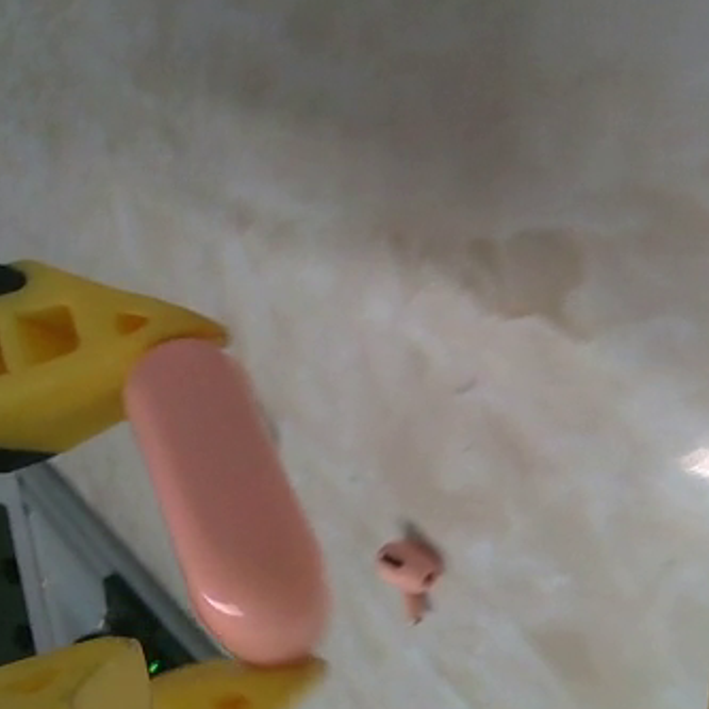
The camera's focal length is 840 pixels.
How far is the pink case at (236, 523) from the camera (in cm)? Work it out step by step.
True size ≈ 5.8 cm
Edges: (176, 342), (284, 663)
Size in the image = √((284 − 176)² + (663 − 342)²) = 339 px
Distance from the camera = focal length × true size ÷ size in the image = 840 × 5.8 ÷ 339 = 14.4 cm
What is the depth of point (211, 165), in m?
0.337
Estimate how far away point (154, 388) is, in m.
0.144
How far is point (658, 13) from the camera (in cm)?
17.5
